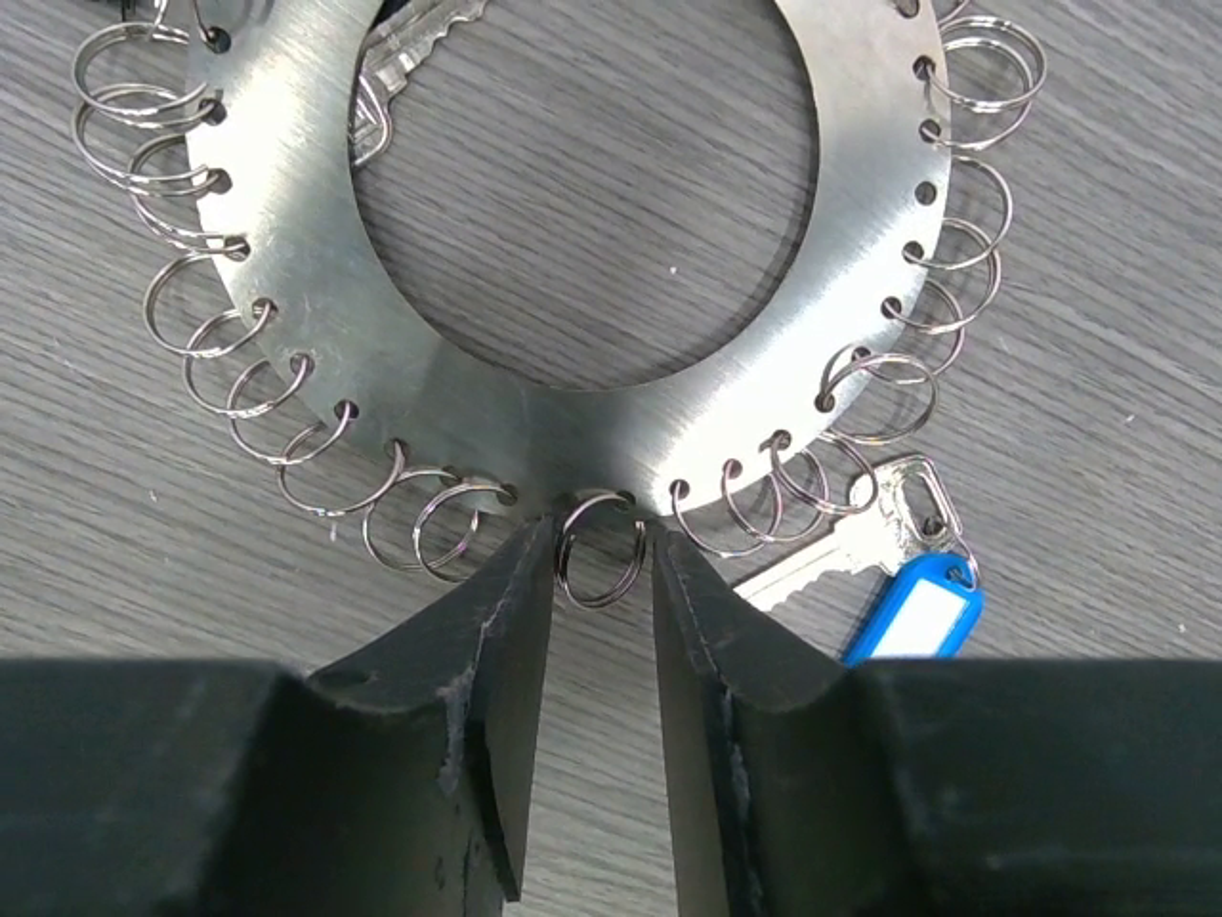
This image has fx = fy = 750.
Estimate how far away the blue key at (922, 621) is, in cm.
16.8
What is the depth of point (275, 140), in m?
0.134
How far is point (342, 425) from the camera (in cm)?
14.3
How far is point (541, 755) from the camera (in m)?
0.162
